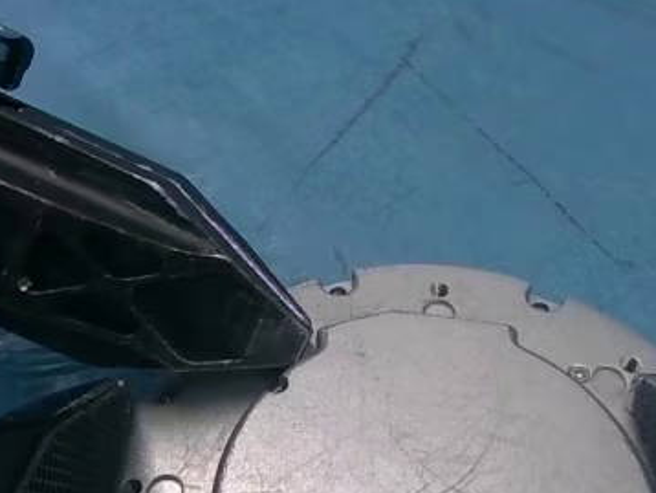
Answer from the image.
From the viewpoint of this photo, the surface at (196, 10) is 22.7 cm away.
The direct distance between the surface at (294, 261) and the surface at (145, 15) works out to 10.7 cm.
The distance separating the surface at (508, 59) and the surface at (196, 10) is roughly 9.4 cm.
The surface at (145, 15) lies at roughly 22.4 cm from the camera.
